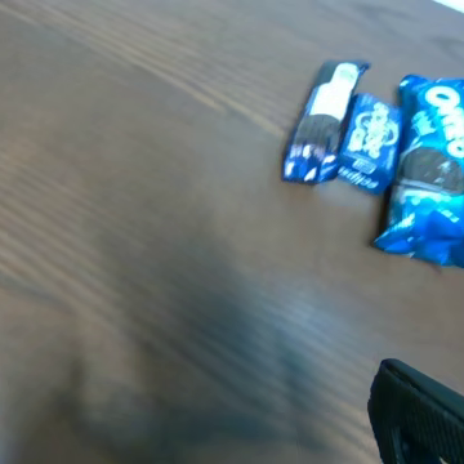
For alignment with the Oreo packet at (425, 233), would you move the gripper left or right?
Right.

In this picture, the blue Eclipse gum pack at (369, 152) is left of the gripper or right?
Right.

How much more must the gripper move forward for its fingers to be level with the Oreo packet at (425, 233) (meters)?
Roughly 0.139m.

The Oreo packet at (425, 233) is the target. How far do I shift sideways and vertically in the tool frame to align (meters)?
Right: 0.141m, then down: 0.031m.

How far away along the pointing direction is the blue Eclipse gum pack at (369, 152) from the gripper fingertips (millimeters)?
Roughly 197mm.

